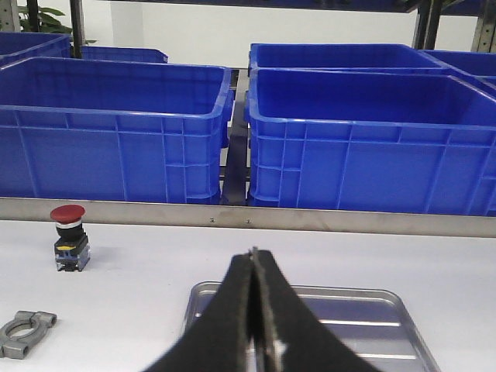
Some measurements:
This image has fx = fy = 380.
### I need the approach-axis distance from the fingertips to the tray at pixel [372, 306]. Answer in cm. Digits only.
25.0

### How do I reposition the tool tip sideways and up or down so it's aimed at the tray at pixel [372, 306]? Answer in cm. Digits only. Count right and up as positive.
[13.9, -21.5]

